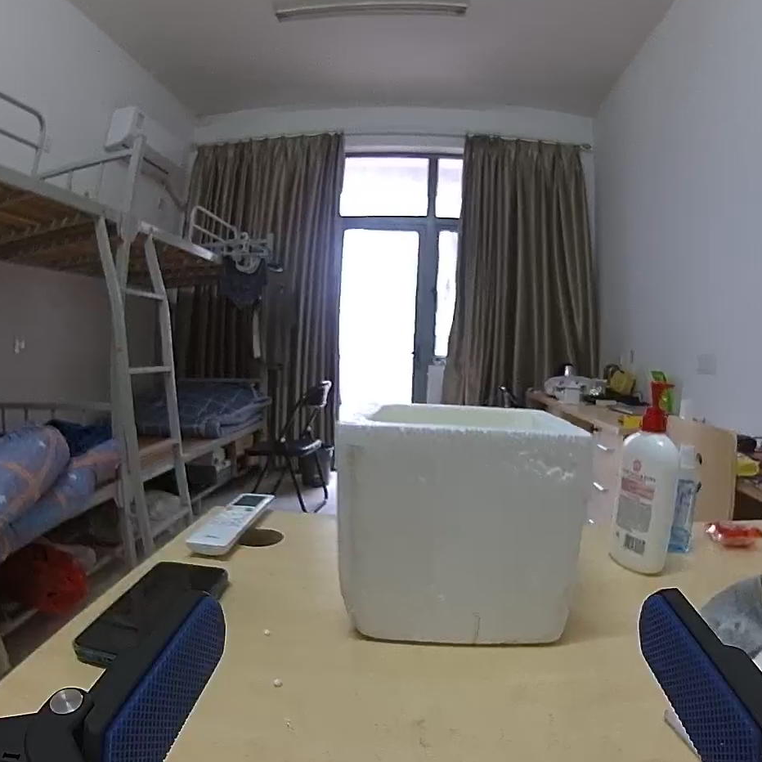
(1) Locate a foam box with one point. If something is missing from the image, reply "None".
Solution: (x=465, y=523)
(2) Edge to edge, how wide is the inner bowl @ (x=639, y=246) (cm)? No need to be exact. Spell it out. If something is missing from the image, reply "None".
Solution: None
